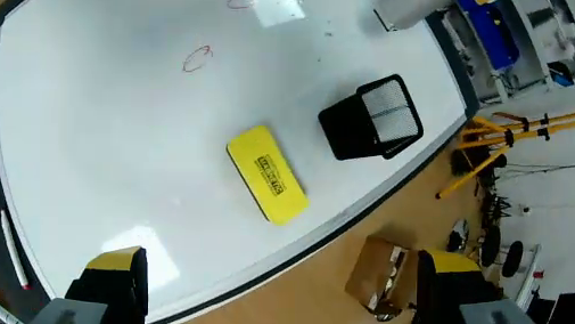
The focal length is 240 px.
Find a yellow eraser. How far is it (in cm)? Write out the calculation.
Pixel: (257, 158)
Opposite edges: (243, 132), (291, 218)
Span in pixels = √((291 − 243)² + (218 − 132)²) = 98 px
True span ≈ 10.9 cm
Distance = focal length × true span ÷ span in pixels = 240 × 10.9 ÷ 98 = 26.7 cm
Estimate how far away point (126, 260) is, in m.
0.071
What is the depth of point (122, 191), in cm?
22.9
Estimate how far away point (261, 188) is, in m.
0.256
